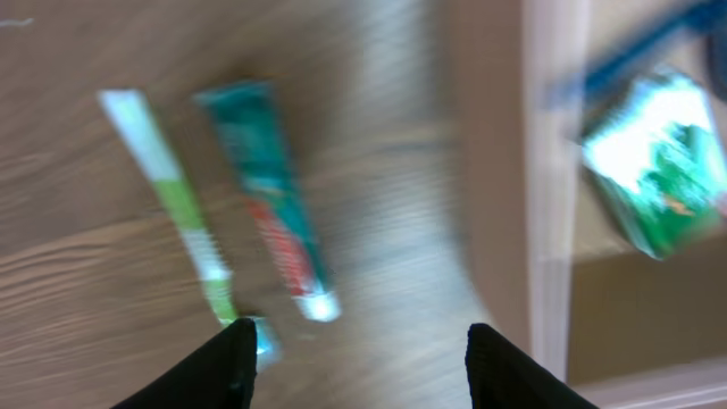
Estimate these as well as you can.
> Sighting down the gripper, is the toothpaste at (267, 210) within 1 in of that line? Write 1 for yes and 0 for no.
0
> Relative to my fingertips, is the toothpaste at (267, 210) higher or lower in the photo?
Higher.
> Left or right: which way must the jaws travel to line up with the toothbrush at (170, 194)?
Left.
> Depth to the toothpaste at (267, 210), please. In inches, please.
7.9 in.
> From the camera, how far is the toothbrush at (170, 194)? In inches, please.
8.3 in.
